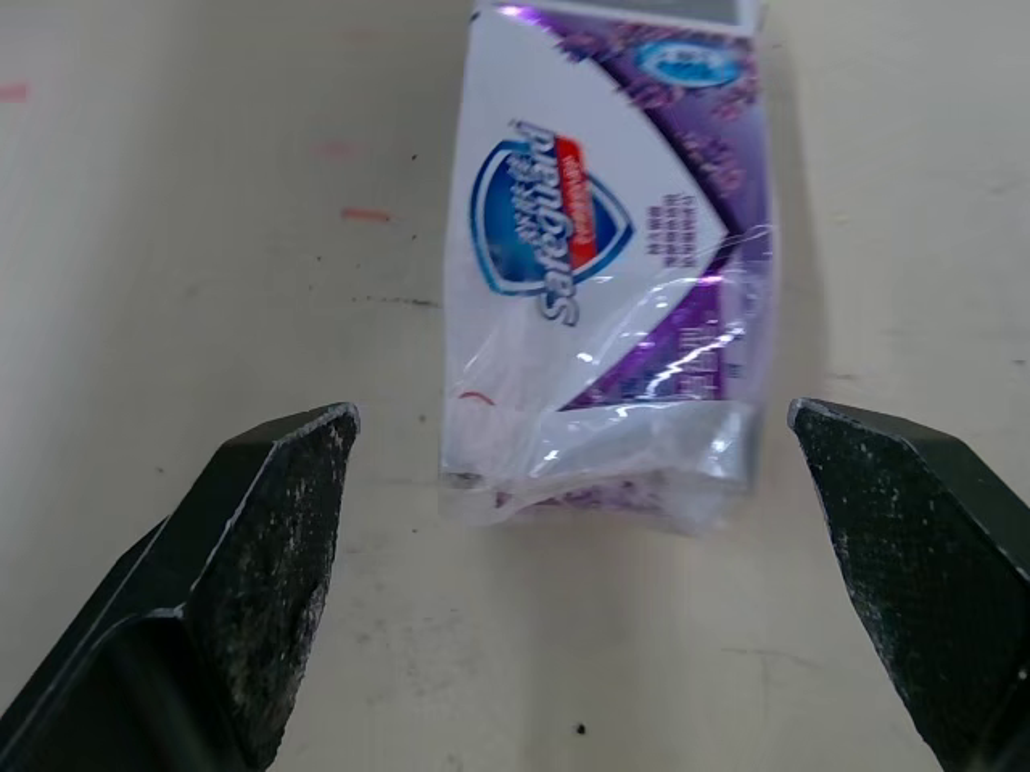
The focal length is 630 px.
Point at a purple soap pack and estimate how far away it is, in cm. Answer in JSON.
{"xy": [609, 261], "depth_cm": 11.5}
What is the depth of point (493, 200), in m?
0.119
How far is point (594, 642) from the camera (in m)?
0.124
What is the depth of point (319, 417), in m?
0.090
